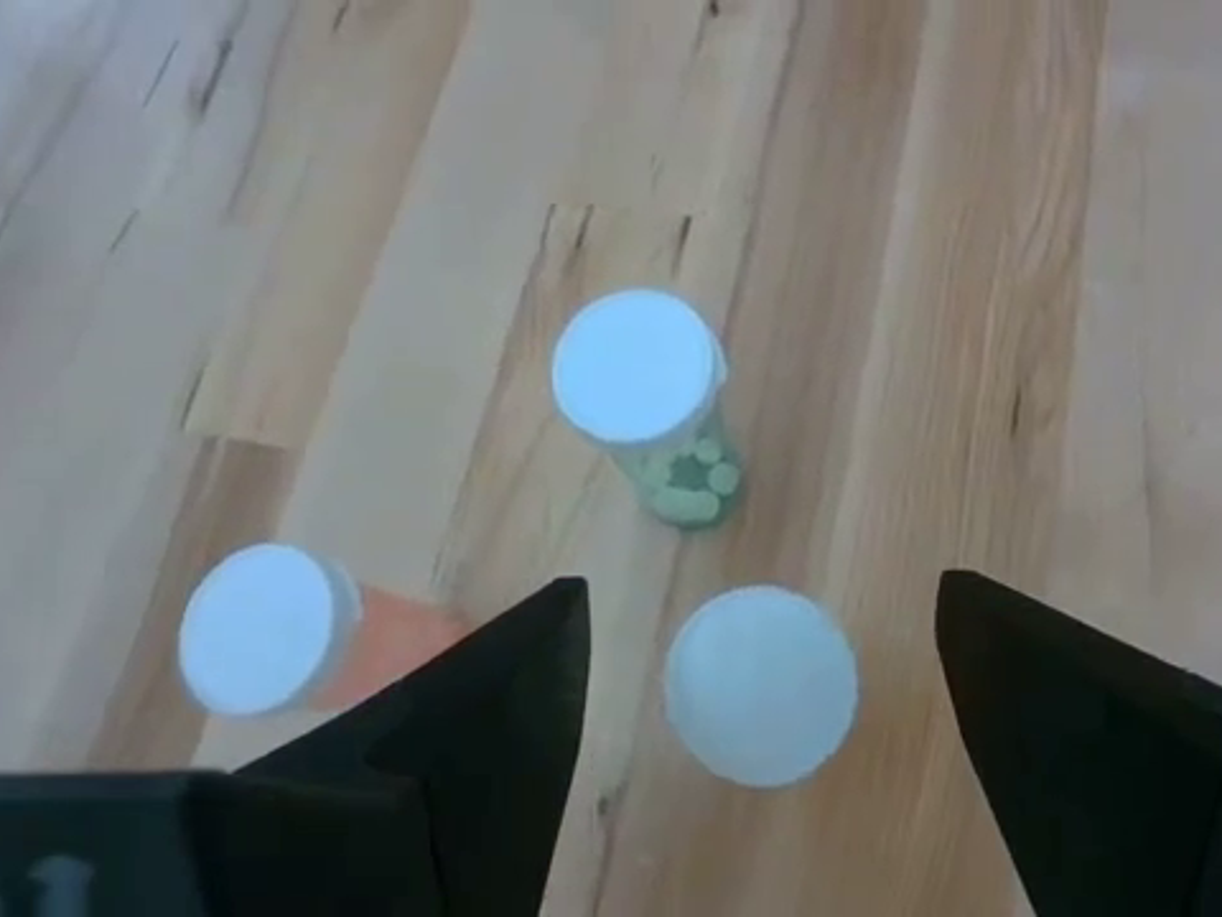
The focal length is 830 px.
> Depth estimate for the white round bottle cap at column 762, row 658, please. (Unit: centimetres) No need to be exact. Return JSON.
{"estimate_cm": 11}
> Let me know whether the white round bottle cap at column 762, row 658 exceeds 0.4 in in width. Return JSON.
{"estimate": true}
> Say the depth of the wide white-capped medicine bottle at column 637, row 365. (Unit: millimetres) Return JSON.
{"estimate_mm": 128}
